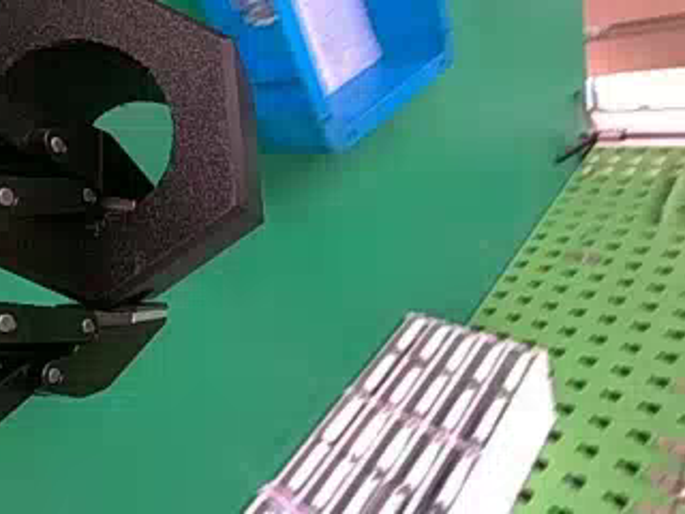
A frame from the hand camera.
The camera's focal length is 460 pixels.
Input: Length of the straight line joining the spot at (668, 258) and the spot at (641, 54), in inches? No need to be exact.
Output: 74 in.
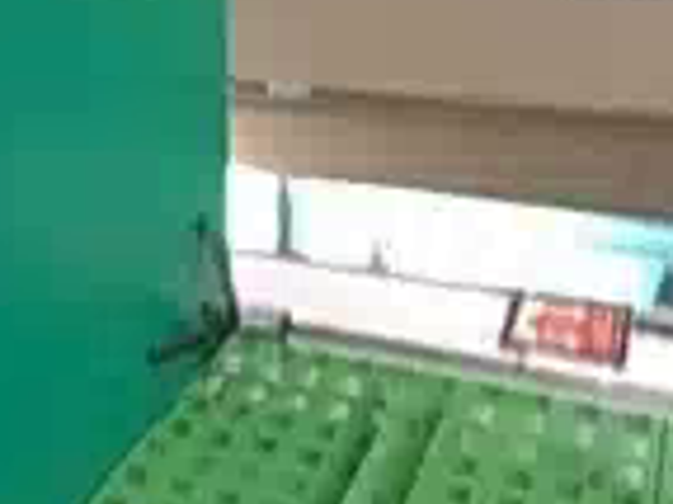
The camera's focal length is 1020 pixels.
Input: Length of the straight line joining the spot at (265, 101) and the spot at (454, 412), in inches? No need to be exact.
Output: 66 in.
